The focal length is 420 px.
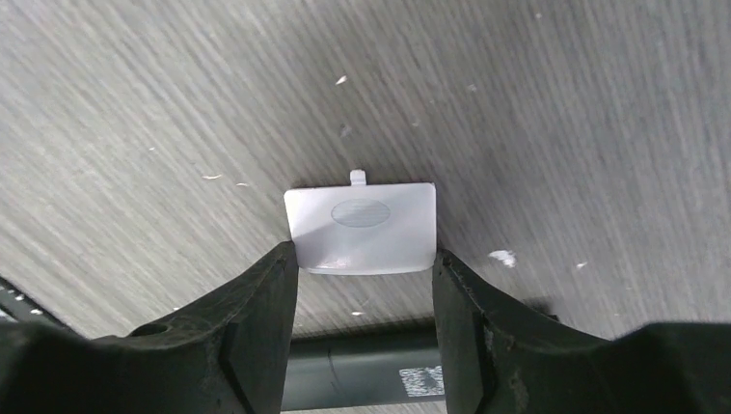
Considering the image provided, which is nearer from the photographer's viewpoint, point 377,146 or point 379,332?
point 377,146

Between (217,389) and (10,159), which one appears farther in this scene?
(10,159)

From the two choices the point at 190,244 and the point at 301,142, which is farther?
the point at 190,244

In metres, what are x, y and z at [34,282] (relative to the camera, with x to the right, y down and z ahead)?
(-0.141, 0.032, 0.179)

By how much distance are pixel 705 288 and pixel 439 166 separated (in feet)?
0.360

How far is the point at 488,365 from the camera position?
2.77 inches

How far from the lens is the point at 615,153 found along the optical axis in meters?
0.122

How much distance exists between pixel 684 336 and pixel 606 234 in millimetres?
119

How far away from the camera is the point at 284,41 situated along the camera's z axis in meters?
0.114

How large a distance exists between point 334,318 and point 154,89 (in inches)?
4.22

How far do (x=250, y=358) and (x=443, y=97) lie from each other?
0.084m

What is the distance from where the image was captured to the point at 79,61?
0.122 m

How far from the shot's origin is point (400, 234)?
0.451 ft

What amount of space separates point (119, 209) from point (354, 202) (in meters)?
0.088

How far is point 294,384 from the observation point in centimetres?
18.2

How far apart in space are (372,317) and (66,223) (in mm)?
123

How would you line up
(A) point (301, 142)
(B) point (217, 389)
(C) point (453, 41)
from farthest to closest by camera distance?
(A) point (301, 142), (C) point (453, 41), (B) point (217, 389)

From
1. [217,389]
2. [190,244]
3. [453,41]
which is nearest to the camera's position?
[217,389]

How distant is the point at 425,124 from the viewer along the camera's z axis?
0.403ft

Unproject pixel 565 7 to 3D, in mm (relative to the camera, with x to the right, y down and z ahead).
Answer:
(50, -50, 102)

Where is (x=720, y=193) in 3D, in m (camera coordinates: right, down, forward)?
(0.110, -0.004, 0.126)

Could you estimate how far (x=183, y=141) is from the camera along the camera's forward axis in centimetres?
13.4

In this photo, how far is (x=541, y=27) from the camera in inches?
4.15
